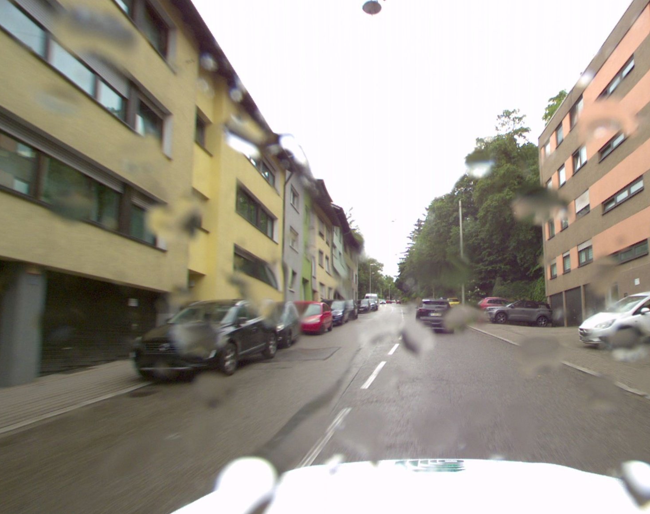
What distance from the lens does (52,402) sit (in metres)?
7.99

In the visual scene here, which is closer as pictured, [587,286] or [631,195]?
[631,195]

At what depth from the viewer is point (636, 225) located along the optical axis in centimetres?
1607

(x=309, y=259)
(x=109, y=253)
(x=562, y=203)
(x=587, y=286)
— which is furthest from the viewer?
(x=309, y=259)

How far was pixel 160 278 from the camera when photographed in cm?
1369

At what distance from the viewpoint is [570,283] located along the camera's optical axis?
74.8ft

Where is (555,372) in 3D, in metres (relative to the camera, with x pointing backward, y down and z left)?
(-8.02, 2.37, -4.81)

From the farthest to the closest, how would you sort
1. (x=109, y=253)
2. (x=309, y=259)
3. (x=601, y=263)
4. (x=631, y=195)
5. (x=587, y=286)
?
(x=309, y=259)
(x=587, y=286)
(x=601, y=263)
(x=631, y=195)
(x=109, y=253)

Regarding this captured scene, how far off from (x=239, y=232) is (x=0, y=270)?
10.6 m

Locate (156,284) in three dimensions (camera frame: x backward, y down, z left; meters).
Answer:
(-13.46, 0.83, 4.51)

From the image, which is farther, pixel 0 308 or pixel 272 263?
pixel 272 263

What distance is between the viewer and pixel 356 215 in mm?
80939

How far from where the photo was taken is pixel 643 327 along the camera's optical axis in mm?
10358

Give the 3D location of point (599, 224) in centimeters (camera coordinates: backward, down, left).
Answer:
(-1941, -171, -1379)

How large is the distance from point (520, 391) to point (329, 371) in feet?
13.8

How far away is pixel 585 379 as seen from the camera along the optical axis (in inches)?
282

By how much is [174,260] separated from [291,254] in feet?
46.1

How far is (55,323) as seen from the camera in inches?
420

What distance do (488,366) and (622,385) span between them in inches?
116

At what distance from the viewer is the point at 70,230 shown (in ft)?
34.6

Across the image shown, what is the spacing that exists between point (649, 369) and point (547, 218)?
71.6ft

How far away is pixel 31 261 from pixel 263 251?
13.4 metres

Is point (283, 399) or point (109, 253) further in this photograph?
point (109, 253)
